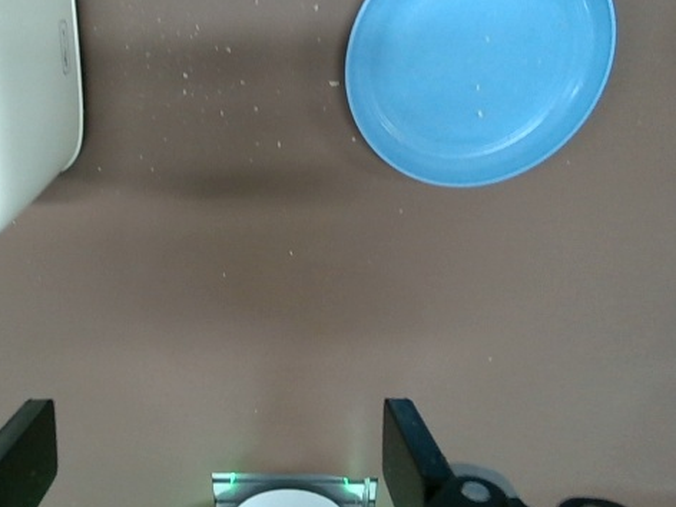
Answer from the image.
1. Moving forward 10 cm along where it's aimed, does the hand stay short of the blue plate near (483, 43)?
(A) No
(B) Yes
B
2. Tell me the horizontal and vertical moves to align the end effector with the blue plate.
(A) 18.4 cm to the left, 16.0 cm down
(B) 18.4 cm to the right, 16.0 cm down
(C) 18.4 cm to the left, 16.0 cm up
(D) 18.4 cm to the right, 16.0 cm up
D
